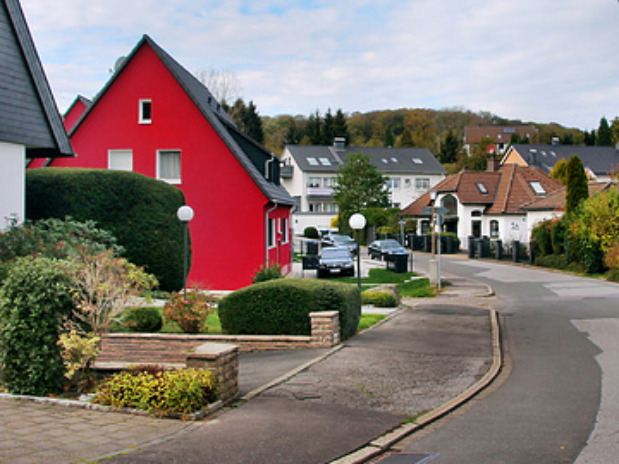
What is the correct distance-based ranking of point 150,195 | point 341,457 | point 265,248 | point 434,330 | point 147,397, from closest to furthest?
point 341,457 < point 147,397 < point 434,330 < point 150,195 < point 265,248

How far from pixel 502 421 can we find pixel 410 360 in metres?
3.67

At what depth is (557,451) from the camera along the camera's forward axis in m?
7.12

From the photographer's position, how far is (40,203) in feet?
63.1

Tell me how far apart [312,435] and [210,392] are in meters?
1.52

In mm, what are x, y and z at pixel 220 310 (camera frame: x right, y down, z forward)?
(-1533, 1365, 13249)

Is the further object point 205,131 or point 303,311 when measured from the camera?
point 205,131

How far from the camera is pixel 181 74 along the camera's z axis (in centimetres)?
2765

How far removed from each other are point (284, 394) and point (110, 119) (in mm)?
20545

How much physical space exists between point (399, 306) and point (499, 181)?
40493 millimetres

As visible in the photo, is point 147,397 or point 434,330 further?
point 434,330

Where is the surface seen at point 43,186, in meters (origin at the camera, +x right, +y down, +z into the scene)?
(-6.70, -1.19, 19.35)

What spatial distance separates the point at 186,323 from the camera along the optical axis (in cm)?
1342

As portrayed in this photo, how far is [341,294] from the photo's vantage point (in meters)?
13.3

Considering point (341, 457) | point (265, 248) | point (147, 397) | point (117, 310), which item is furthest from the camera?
point (265, 248)

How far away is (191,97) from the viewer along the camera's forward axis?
2646 centimetres

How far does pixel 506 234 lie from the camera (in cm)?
5185

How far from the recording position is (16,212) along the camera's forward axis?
16.1 meters

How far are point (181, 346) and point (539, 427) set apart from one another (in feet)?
19.7

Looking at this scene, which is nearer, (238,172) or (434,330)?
(434,330)

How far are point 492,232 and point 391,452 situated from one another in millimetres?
48600

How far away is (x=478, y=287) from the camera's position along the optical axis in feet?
92.9

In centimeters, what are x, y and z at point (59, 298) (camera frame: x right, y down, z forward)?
(-290, 76, 898)
